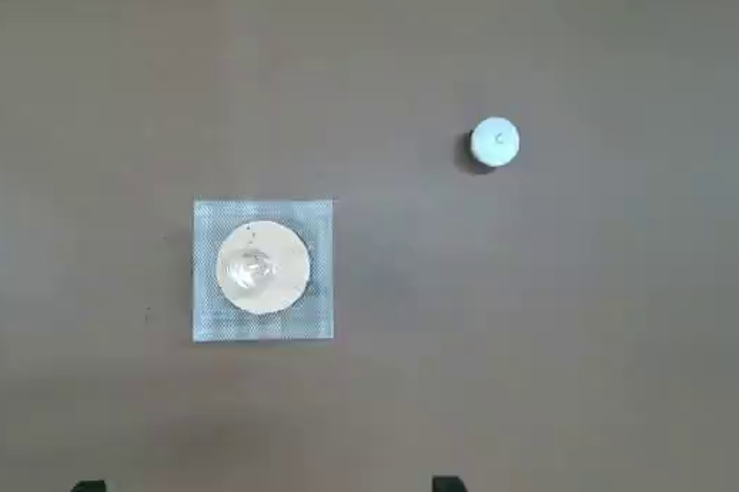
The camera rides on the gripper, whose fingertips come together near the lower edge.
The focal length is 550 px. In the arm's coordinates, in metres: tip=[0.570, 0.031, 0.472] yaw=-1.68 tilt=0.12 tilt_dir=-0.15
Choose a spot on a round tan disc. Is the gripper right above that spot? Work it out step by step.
Round tan disc: pixel (264, 258)
Spot straight below the gripper: (298, 337)
Error right in the image: about -0.027 m
Error up in the image: about 0.082 m
Image right, in the arm's axes = (cos(yaw), sin(yaw)) = (cos(-1.68), sin(-1.68)) = (-0.109, -0.994)
Image up, in the arm's axes = (-sin(yaw), cos(yaw)) = (0.994, -0.109)
Move = error right * image right + error up * image up = -0.027 * (-0.109, -0.994) + 0.082 * (0.994, -0.109) = (0.084, 0.018) m
New position = tip + move = (0.570, 0.031) + (0.084, 0.018) = (0.654, 0.049) m
Length of the move = sqrt(0.084^2 + 0.018^2) = 0.086 m
Lined up (within 0.02 m)? 0.086 >= 0.02, so no
